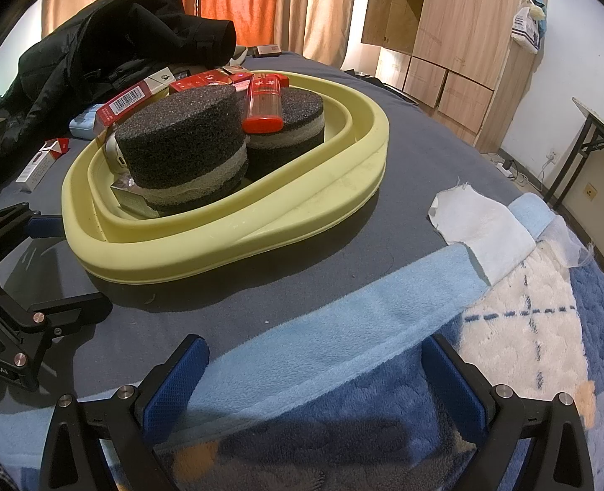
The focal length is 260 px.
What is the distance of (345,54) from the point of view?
167.6 centimetres

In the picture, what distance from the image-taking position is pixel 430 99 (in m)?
1.460

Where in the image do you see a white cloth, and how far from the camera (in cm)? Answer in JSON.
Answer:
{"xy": [484, 228], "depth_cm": 16.7}

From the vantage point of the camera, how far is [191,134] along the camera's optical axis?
0.121m

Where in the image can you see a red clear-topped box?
(264, 103)

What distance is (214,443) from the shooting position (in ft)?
0.306

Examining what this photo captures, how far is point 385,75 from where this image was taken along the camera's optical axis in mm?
1682

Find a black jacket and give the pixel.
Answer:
(103, 40)

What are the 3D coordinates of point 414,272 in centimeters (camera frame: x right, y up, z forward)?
(6.5, -1.5, 14.5)

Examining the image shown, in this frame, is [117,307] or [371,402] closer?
[371,402]

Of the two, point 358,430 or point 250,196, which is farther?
point 250,196

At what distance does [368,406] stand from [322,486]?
4.6cm

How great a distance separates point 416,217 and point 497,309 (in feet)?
0.292

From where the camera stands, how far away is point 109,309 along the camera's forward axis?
0.455 feet

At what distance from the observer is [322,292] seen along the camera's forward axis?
0.489 feet

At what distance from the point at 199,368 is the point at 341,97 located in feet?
0.843

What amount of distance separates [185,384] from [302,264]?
0.322ft

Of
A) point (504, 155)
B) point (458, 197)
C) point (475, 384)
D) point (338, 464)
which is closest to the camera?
point (475, 384)

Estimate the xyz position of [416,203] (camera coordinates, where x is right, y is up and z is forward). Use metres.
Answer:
(0.089, 0.034, 0.193)

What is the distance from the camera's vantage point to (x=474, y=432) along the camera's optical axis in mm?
57
